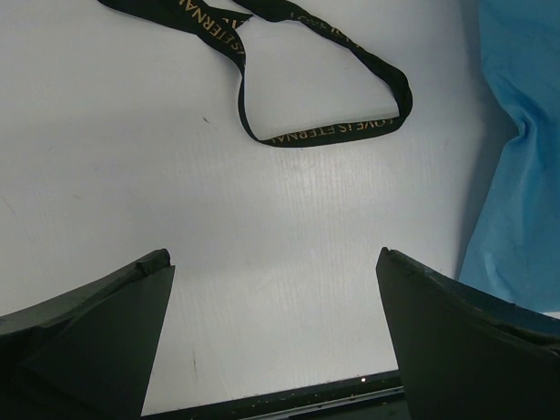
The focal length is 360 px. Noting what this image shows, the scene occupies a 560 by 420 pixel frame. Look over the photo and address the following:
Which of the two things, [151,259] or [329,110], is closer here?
[151,259]

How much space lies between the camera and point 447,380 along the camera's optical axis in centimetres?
8.9

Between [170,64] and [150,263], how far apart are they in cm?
23.6

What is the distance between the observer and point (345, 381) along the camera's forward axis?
36.3cm

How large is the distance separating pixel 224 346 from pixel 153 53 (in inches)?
10.74

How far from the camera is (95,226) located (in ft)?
1.03

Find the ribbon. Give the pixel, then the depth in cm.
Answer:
[331,132], 32.1 cm

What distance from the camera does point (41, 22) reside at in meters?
0.29

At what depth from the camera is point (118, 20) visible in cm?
29.5

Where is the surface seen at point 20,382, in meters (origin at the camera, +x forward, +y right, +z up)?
(0.061, -0.045, -0.030)

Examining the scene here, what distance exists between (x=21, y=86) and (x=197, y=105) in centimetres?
14.3

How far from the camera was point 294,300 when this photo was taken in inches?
13.58

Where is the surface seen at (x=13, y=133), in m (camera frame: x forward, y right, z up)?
(0.297, -0.224, 0.064)

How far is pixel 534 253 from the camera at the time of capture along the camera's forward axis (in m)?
0.33

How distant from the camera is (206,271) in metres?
0.33

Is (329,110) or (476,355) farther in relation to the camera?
(329,110)

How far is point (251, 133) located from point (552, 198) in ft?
0.88

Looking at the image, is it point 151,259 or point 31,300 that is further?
point 31,300
